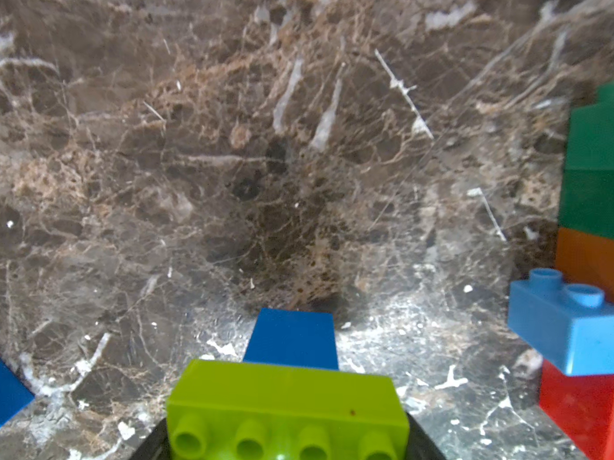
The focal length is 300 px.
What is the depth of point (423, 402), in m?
0.140
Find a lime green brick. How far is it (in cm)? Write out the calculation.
Position in the image: (287, 438)
Opposite edges: (168, 433), (403, 453)
Apparent size = √((403 − 168)² + (453 − 433)²) = 236 px
True size ≈ 6.2 cm
Depth = focal length × true size ÷ apparent size = 300 × 6.2 ÷ 236 = 7.9 cm
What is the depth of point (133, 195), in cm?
12.5
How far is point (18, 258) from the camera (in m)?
0.138
